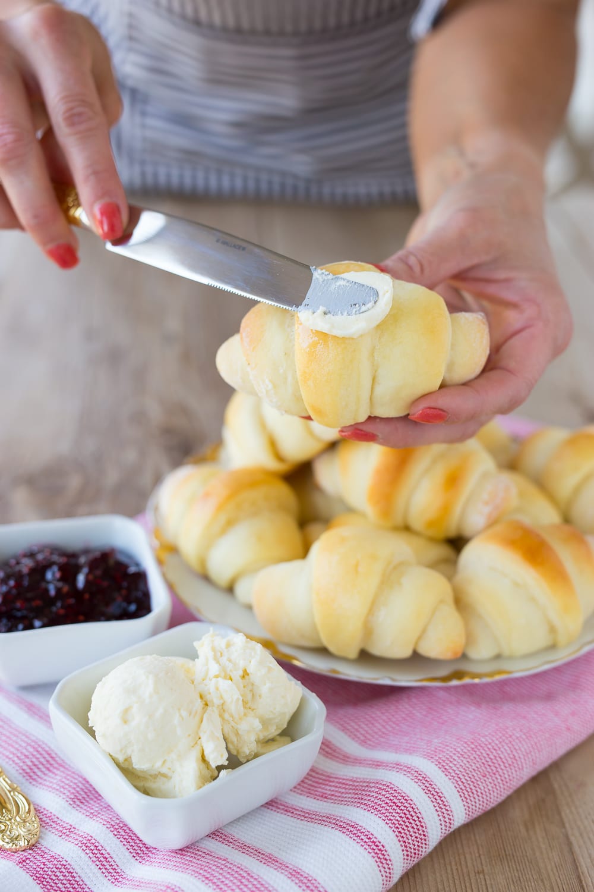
Operator: Compute the real length of the golden brown crescent roll at column 355, row 360. Use centimetres.
Robot: Around 9.7cm.
Operator: Find the distance between the white square dish of butter at column 186, row 729 and the golden brown crescent roll at column 355, row 360. Use centimetres.
Robot: Around 13.9cm.
Operator: will need to grip the white square dish of butter at column 186, row 729, how wide is it
Use centimetres.
Robot: Around 9.0cm.
Operator: Quick check: width of the white square bowl at column 205, row 799? Use centimetres.
Robot: Around 8.5cm.
Operator: Tell me how far into the scene the golden brown crescent roll at column 355, row 360 sits, measured from the camera. Use centimetres.
Robot: Around 42.9cm.
